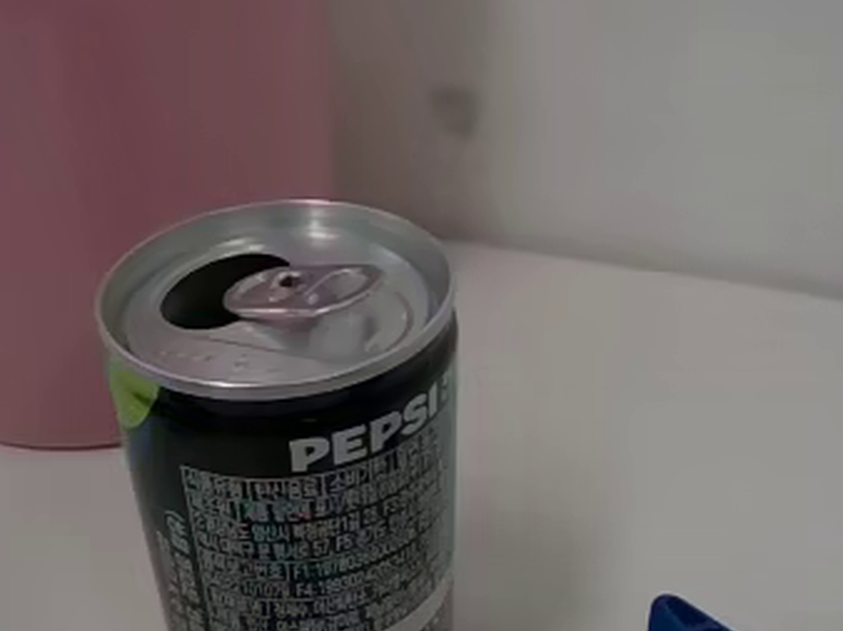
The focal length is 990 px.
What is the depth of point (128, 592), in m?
0.234
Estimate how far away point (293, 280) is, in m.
0.150
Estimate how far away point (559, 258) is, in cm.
34.6
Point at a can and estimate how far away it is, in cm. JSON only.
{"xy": [288, 420], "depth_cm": 12.7}
